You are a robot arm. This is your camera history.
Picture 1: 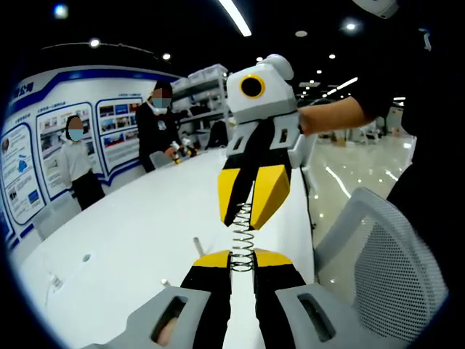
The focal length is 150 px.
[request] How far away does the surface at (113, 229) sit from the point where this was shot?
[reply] 41.6 centimetres.
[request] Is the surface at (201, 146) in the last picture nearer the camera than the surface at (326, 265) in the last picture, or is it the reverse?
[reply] The surface at (326, 265) in the last picture.
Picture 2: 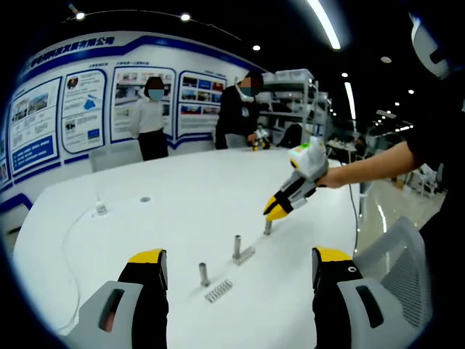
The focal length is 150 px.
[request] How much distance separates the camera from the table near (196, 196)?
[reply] 53.0 centimetres.
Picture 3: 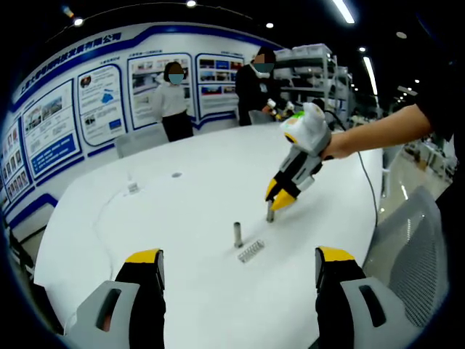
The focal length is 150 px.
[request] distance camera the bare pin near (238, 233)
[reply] 24.8 centimetres.
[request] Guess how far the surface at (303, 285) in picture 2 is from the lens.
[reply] 21.6 centimetres.
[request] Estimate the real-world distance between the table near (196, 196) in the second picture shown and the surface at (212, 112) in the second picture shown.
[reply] 234.2 centimetres.
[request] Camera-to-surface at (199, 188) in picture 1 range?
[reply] 68.6 centimetres.
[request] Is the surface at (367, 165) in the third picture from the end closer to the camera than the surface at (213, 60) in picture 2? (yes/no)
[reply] No.
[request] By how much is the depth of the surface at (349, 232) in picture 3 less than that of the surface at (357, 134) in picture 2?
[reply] 289.8 centimetres.
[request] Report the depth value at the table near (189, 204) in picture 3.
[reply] 39.0 centimetres.
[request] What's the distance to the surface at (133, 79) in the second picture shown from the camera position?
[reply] 138.9 centimetres.
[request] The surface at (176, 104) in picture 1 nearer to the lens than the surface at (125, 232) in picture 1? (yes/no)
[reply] No.
